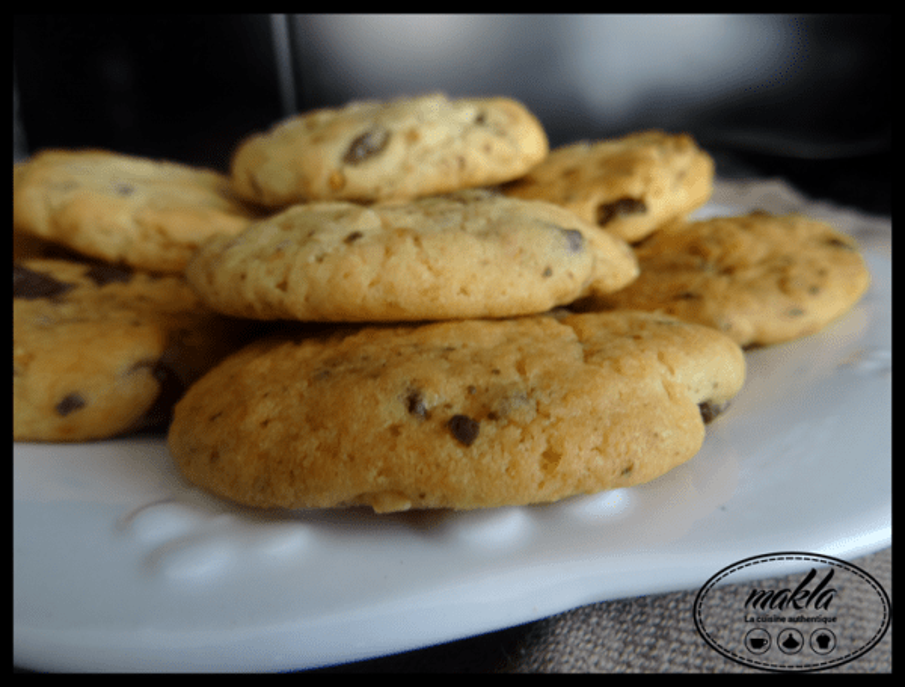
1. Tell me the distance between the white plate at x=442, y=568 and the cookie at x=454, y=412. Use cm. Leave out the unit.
2
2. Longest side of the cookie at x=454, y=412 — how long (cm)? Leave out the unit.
7
